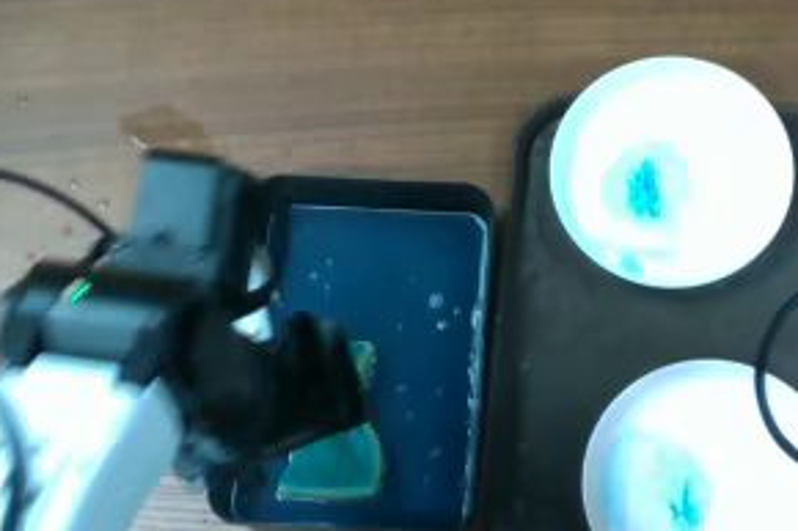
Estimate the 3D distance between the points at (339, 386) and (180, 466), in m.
0.10
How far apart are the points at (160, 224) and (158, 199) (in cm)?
1.2
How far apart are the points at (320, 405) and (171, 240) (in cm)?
13.8
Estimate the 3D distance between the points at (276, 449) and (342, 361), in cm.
6.0
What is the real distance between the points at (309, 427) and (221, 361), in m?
0.12
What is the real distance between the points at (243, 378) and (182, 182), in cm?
10.5
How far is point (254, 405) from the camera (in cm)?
64.1
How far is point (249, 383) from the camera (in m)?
0.63
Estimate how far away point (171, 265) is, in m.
0.57
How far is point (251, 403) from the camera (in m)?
0.64
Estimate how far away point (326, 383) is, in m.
0.67
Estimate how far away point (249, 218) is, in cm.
61.2
